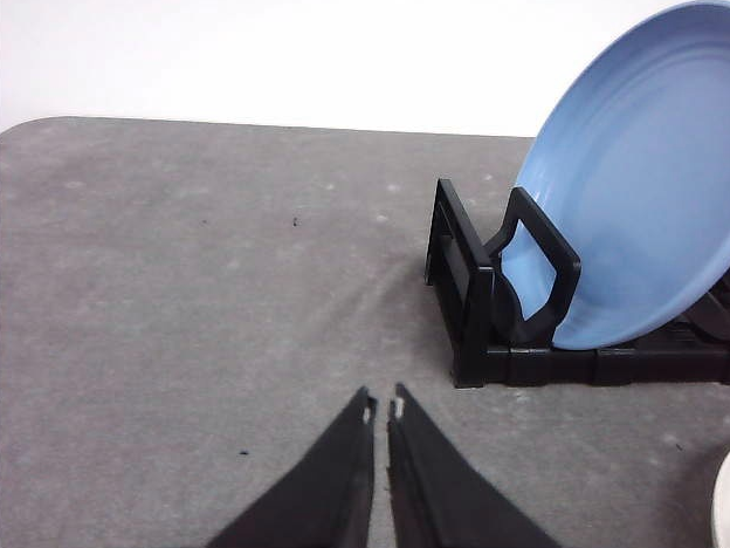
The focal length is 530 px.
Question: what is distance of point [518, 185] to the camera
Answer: Approx. 0.390 meters

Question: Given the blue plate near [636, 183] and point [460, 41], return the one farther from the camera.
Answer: Point [460, 41]

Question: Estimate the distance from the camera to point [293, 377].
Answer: Approx. 0.302 meters

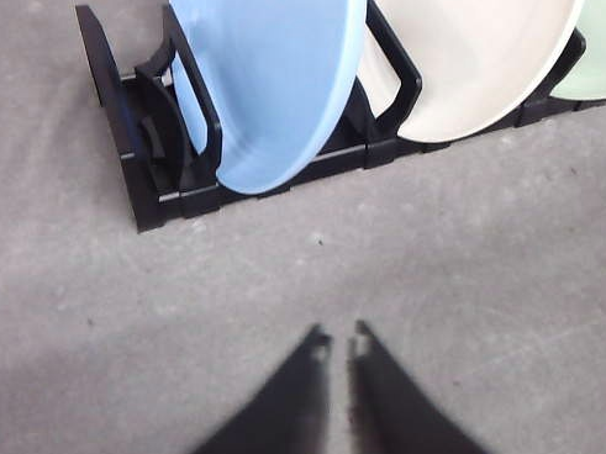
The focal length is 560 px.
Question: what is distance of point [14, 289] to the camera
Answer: Approx. 0.340 meters

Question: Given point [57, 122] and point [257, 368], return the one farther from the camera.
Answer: Point [57, 122]

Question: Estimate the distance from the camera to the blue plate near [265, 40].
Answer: Approx. 0.351 meters

